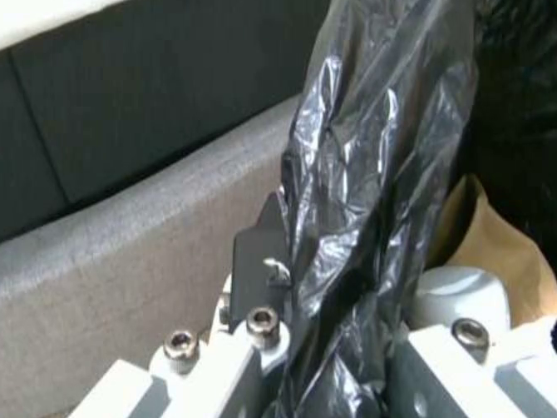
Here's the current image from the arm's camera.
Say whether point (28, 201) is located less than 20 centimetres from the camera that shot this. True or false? False
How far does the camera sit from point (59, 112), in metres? 0.310 metres
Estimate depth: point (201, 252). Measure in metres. 0.439 metres
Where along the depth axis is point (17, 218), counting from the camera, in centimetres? 33.2 centimetres
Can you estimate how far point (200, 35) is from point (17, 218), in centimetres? 20.1 centimetres
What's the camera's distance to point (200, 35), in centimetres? 35.0 centimetres
